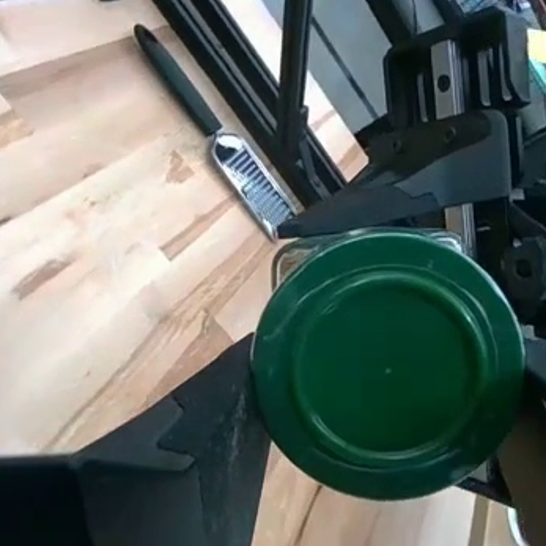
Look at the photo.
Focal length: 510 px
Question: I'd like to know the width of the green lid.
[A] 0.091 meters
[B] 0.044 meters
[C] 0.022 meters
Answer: B

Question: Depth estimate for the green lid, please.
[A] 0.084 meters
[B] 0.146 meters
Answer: A

